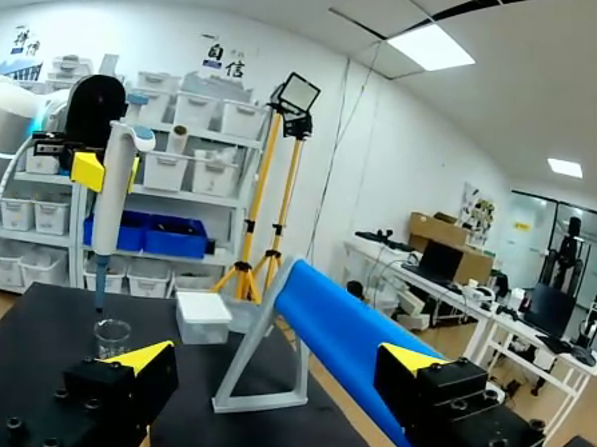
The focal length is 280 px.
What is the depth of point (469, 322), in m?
3.120
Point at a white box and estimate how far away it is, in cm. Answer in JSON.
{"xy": [202, 315], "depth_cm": 56.1}
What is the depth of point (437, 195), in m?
3.308
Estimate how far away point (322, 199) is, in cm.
267.0
